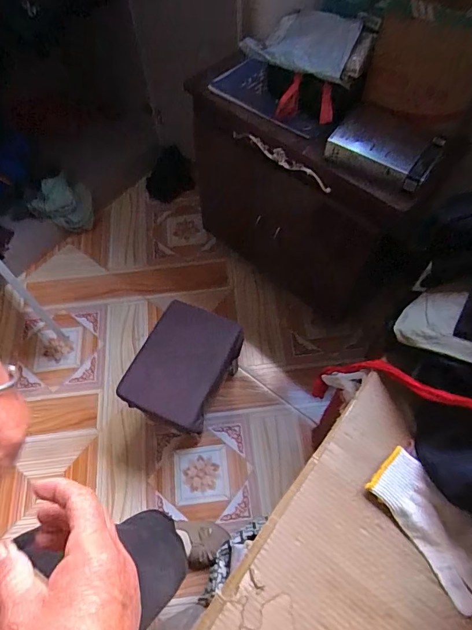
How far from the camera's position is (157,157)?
1.641 m

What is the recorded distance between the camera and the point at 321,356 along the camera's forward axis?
4.137 feet

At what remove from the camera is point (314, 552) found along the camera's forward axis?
1.912 ft

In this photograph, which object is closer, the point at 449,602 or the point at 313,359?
the point at 449,602

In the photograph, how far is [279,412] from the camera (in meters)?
1.187

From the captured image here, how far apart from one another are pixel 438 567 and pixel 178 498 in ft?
2.270

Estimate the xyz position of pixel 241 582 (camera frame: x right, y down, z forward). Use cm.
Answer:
(0.7, 36.2, 56.2)

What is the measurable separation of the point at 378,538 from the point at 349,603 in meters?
0.093

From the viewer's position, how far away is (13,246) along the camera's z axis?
4.883 ft

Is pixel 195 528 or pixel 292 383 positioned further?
pixel 292 383

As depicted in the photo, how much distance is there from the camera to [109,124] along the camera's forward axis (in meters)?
1.665

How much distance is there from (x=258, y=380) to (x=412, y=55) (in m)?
0.864

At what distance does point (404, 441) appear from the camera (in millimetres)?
652

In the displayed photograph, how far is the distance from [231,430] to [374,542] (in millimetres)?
617

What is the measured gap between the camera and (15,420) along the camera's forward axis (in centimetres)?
32.5

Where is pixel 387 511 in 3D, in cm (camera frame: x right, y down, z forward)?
(22.0, 28.4, 60.1)

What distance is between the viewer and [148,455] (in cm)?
115.1

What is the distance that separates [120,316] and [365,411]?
92.3cm

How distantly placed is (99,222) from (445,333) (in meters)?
1.254

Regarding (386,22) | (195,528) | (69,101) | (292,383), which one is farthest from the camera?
(69,101)

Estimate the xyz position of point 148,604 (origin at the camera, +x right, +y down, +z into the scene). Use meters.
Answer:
(-0.111, 0.369, 0.530)

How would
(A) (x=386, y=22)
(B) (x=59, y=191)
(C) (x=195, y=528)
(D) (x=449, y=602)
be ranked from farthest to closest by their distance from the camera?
(B) (x=59, y=191)
(C) (x=195, y=528)
(A) (x=386, y=22)
(D) (x=449, y=602)

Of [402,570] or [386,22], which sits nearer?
[402,570]
